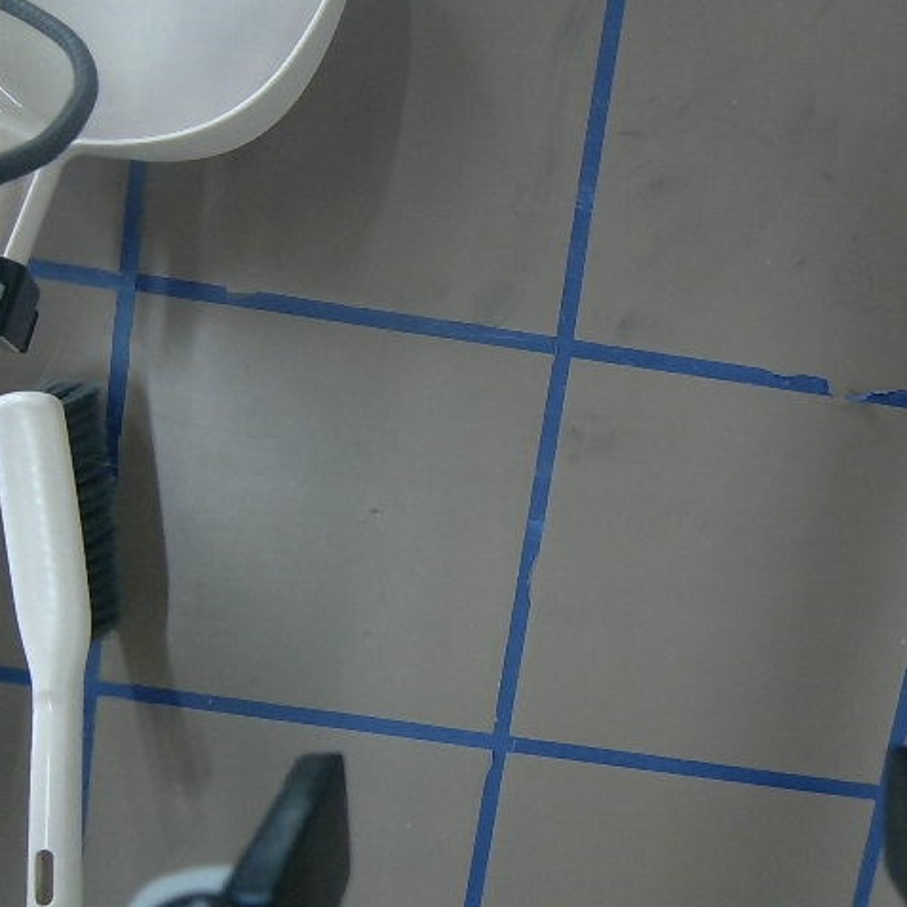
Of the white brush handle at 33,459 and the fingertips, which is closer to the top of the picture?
The white brush handle at 33,459

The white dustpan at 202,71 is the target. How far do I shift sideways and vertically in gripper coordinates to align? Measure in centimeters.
Left 19.7 centimeters and up 23.1 centimeters

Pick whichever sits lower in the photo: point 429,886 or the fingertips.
Point 429,886

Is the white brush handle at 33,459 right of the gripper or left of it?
Left

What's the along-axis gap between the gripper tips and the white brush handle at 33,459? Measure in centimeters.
28.5 centimeters

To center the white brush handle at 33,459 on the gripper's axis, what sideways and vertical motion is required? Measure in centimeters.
Left 27.0 centimeters and up 2.8 centimeters

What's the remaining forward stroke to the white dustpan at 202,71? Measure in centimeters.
33.2 centimeters

